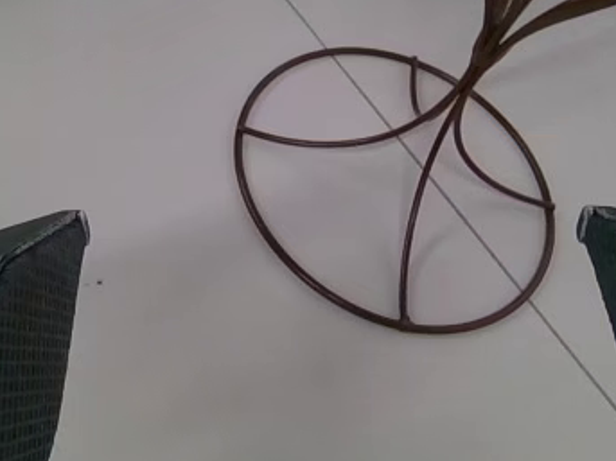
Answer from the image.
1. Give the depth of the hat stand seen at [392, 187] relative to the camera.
32.7 centimetres
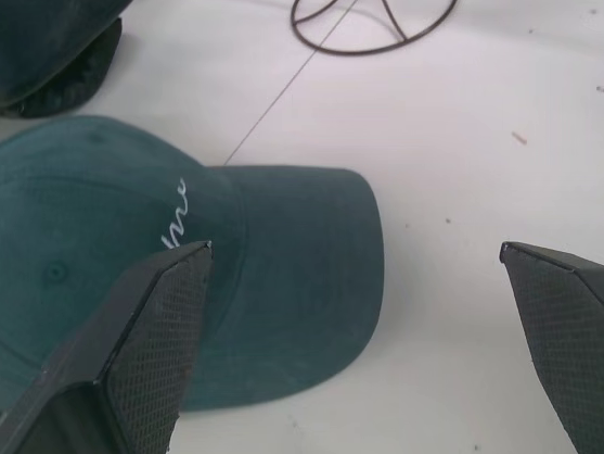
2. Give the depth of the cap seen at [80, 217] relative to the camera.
18.2 centimetres
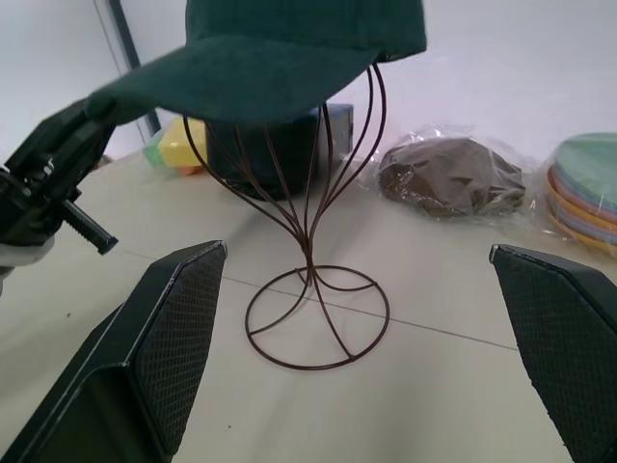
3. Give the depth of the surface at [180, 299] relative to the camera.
7.2 centimetres
